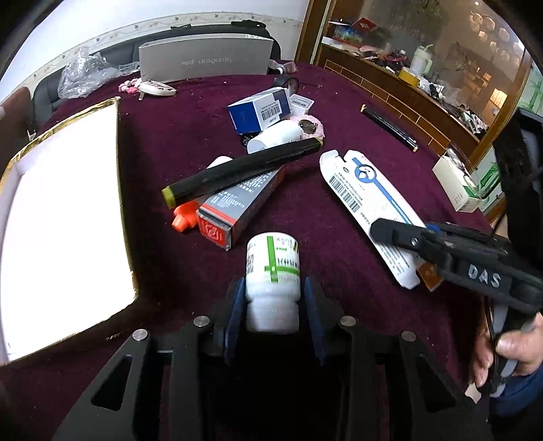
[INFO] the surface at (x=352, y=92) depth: 45.7 centimetres
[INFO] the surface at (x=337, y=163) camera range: 17.4 centimetres
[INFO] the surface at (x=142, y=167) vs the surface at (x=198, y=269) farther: The surface at (x=142, y=167)
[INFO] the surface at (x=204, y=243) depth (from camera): 14.9 centimetres
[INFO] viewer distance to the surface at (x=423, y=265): 12.8 centimetres
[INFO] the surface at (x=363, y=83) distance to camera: 87.2 centimetres
